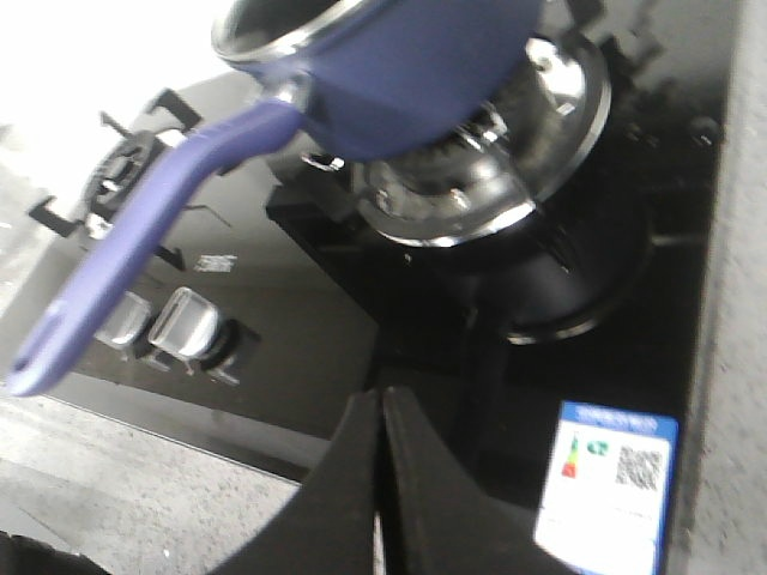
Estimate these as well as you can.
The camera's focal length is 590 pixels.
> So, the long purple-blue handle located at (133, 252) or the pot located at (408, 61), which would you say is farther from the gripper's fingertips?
The pot.
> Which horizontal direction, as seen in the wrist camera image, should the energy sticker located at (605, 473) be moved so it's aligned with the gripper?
Left.
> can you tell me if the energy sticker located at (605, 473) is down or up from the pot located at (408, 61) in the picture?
Down.
